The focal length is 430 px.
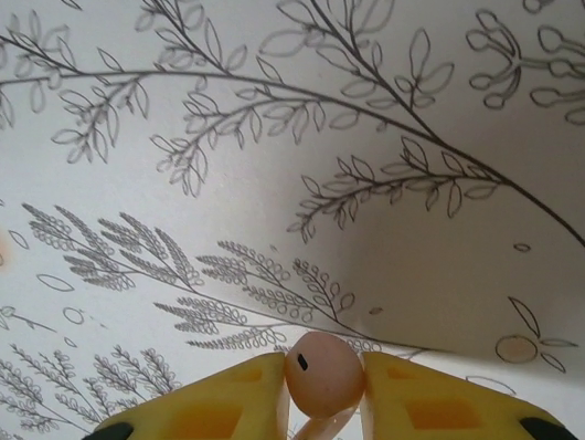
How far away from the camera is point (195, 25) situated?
8.1 cm

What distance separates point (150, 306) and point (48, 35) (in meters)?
0.068

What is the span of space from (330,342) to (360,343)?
20mm

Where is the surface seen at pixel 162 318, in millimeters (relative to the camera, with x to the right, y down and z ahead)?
(-35, 27, 119)

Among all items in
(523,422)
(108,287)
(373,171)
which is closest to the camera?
(523,422)

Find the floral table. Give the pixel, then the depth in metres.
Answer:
(426, 108), 0.076 metres

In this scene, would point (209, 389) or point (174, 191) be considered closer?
point (209, 389)

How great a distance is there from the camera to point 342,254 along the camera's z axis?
3.71 inches

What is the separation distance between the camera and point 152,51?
0.086m

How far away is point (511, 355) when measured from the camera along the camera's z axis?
0.093 meters

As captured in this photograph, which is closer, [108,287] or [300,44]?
[300,44]

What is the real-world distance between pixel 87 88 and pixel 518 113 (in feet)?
0.284

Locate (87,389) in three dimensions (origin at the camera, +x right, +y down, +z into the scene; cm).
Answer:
(-6.6, 5.4, 14.3)

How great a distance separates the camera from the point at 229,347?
0.383 ft

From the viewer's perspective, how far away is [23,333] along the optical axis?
0.139 metres

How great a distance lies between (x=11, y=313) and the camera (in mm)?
137

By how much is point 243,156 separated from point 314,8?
0.032 meters

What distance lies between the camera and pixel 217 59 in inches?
3.26
